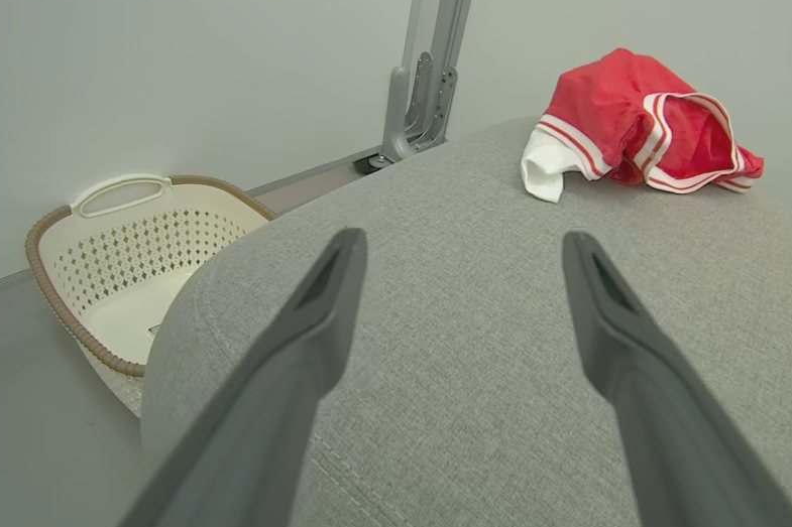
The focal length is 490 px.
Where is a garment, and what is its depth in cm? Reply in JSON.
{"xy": [641, 130], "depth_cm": 36.2}
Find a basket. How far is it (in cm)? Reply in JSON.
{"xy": [132, 256], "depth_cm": 65.0}
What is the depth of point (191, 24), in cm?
58.6
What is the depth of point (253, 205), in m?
0.665
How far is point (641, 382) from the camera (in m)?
0.073
